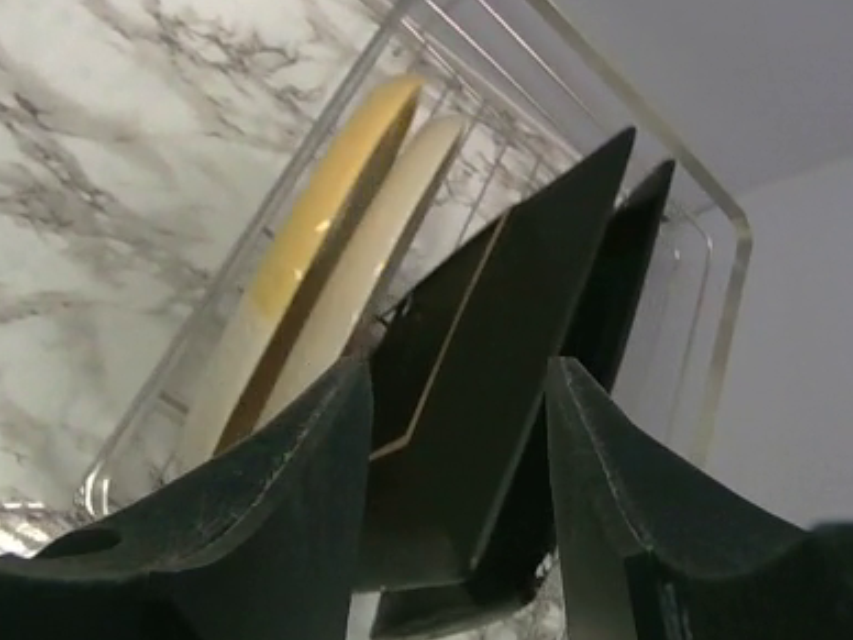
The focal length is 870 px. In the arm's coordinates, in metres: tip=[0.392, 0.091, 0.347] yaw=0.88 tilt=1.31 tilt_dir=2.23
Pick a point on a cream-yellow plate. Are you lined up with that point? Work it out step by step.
Cream-yellow plate: at (278, 302)
Where the gripper would land if lowered straight down: (23, 512)
Offset right in the picture ≈ 0.030 m
Offset up in the picture ≈ 0.057 m
Picture right, in the arm's axes = (cos(yaw), sin(yaw)) = (cos(0.88), sin(0.88)) = (0.637, 0.771)
Picture up, in the arm's axes = (-sin(yaw), cos(yaw)) = (-0.771, 0.637)
Move = offset right · picture right + offset up · picture up = 0.030 · (0.637, 0.771) + 0.057 · (-0.771, 0.637) = (-0.025, 0.059) m
Target = tip + move = (0.392, 0.091) + (-0.025, 0.059) = (0.367, 0.150) m
Distance to move = √((-0.025)² + 0.059²) = 0.064 m
Lined up (within 0.02 m)? 0.064 ≥ 0.02, so no
